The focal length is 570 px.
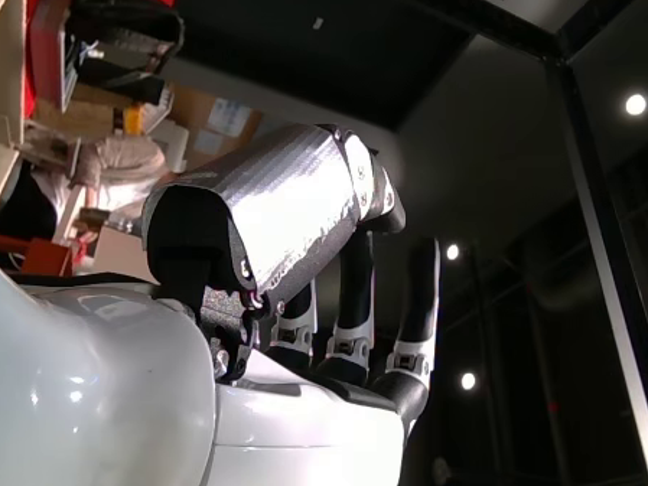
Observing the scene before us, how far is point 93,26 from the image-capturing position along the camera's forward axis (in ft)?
5.825

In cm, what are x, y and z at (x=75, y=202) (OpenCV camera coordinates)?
(-83.9, -13.8, 192.9)

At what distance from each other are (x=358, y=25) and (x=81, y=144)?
169.4 cm

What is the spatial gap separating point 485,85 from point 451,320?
241.3cm

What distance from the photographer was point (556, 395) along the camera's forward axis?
4.120 m

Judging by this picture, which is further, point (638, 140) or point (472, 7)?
point (638, 140)

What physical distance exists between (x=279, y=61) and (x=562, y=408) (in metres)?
3.079

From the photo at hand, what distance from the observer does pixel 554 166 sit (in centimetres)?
385.7

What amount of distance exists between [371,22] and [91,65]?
1647 mm

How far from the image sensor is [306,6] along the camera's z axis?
3.100m

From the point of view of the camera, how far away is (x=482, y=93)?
3.390 metres

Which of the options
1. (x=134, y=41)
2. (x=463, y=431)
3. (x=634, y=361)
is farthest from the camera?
(x=463, y=431)

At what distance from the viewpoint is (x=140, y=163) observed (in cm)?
231.3

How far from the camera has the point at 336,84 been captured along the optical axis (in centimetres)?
351.5

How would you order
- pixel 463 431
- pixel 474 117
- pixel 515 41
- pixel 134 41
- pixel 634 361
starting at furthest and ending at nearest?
1. pixel 463 431
2. pixel 474 117
3. pixel 134 41
4. pixel 515 41
5. pixel 634 361

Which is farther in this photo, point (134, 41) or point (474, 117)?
point (474, 117)

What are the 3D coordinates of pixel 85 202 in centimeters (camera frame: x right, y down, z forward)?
(-87.5, -15.0, 209.7)

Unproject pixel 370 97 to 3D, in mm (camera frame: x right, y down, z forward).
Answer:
(293, -926, 3566)

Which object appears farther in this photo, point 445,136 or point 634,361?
point 445,136

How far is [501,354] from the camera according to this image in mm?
4700

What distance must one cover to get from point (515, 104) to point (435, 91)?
1.650 ft

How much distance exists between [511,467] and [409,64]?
309.1cm

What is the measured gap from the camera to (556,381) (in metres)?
4.145
